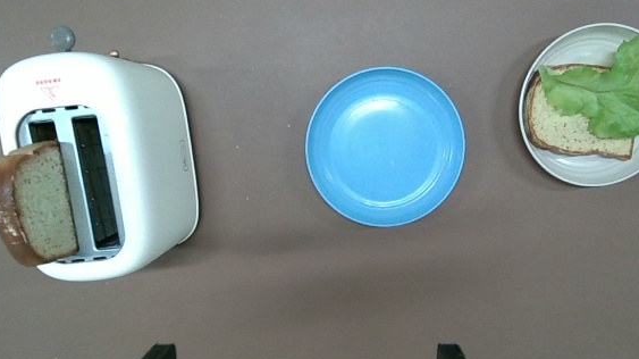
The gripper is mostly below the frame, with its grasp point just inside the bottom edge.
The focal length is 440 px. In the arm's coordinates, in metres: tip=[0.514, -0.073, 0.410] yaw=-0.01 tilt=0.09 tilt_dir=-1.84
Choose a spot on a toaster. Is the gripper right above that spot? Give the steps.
Toaster: pixel (114, 113)
Spot straight below the gripper: (335, 179)
Offset right in the picture ≈ -0.203 m
Offset up in the picture ≈ 0.090 m
Picture right, in the arm's axes = (cos(yaw), sin(yaw)) = (cos(-0.01), sin(-0.01)) = (1.000, -0.010)
Picture up, in the arm's axes = (-sin(yaw), cos(yaw)) = (0.010, 1.000)
Move = offset right × picture right + offset up × picture up = -0.203 × (1.000, -0.010) + 0.090 × (0.010, 1.000) = (-0.202, 0.092) m
New position = tip + move = (0.514, -0.073) + (-0.202, 0.092) = (0.312, 0.019) m
Distance to move = √((-0.202)² + 0.092²) = 0.222 m
Lined up (within 0.02 m)? 0.222 ≥ 0.02, so no
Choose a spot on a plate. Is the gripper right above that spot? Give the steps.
Plate: pixel (386, 142)
Spot straight below the gripper: (335, 179)
Offset right in the picture ≈ 0.066 m
Offset up in the picture ≈ 0.047 m
Picture right, in the arm's axes = (cos(yaw), sin(yaw)) = (cos(-0.01), sin(-0.01)) = (1.000, -0.010)
Picture up, in the arm's axes = (-sin(yaw), cos(yaw)) = (0.010, 1.000)
Move = offset right × picture right + offset up × picture up = 0.066 × (1.000, -0.010) + 0.047 × (0.010, 1.000) = (0.066, 0.046) m
New position = tip + move = (0.514, -0.073) + (0.066, 0.046) = (0.580, -0.027) m
Distance to move = √(0.066² + 0.046²) = 0.080 m
Lined up (within 0.02 m)? 0.080 ≥ 0.02, so no
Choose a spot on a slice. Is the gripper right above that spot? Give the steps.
Slice: pixel (28, 182)
Spot straight below the gripper: (335, 179)
Offset right in the picture ≈ -0.256 m
Offset up in the picture ≈ 0.033 m
Picture right, in the arm's axes = (cos(yaw), sin(yaw)) = (cos(-0.01), sin(-0.01)) = (1.000, -0.010)
Picture up, in the arm's axes = (-sin(yaw), cos(yaw)) = (0.010, 1.000)
Move = offset right × picture right + offset up × picture up = -0.256 × (1.000, -0.010) + 0.033 × (0.010, 1.000) = (-0.256, 0.036) m
New position = tip + move = (0.514, -0.073) + (-0.256, 0.036) = (0.258, -0.037) m
Distance to move = √((-0.256)² + 0.036²) = 0.259 m
Lined up (within 0.02 m)? 0.259 ≥ 0.02, so no
